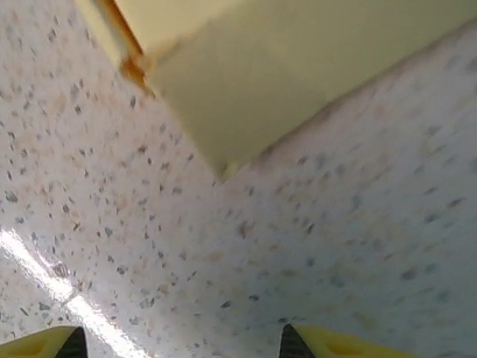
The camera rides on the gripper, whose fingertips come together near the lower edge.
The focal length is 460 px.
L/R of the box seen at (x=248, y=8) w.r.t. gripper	right
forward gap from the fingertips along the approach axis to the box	3.2 centimetres
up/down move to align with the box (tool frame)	up by 6.2 centimetres
